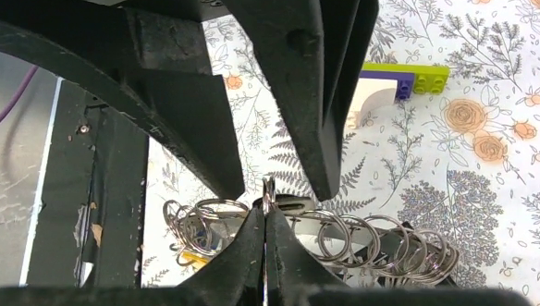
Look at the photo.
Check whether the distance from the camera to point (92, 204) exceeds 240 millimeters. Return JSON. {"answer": true}
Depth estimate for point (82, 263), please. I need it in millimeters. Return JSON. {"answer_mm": 398}
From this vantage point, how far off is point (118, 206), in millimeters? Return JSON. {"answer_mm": 420}
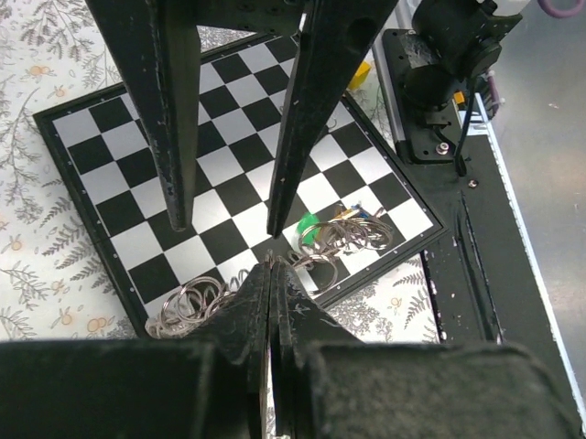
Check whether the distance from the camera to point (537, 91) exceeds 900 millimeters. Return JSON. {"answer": false}
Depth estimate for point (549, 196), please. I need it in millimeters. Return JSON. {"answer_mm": 473}
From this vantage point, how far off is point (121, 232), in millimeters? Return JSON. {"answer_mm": 359}
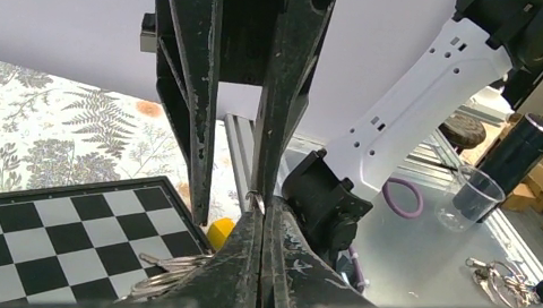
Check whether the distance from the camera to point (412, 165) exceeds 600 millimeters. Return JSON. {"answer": true}
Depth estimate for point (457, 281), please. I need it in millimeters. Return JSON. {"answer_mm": 717}
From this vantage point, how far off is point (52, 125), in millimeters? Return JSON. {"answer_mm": 611}
